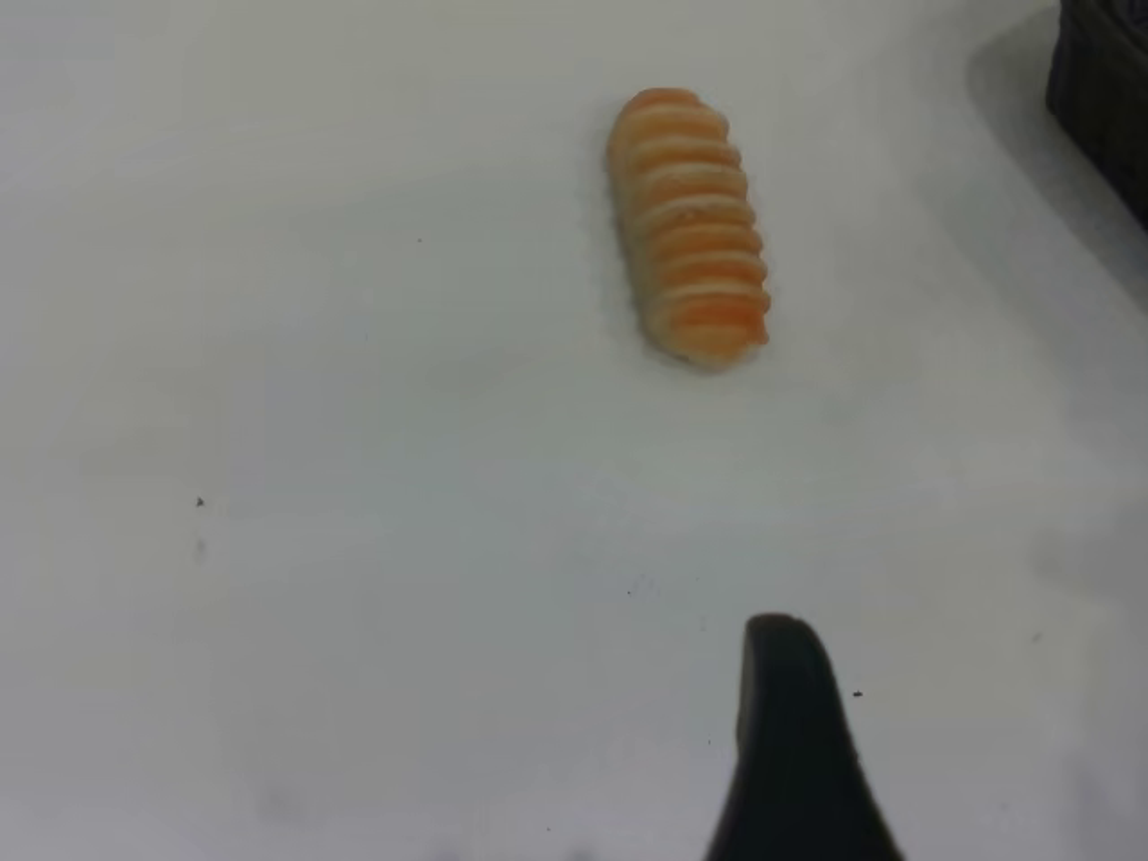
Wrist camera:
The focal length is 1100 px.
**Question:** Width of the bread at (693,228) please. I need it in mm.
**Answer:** about 67 millimetres

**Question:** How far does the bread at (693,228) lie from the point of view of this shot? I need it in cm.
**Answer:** about 50.9 centimetres

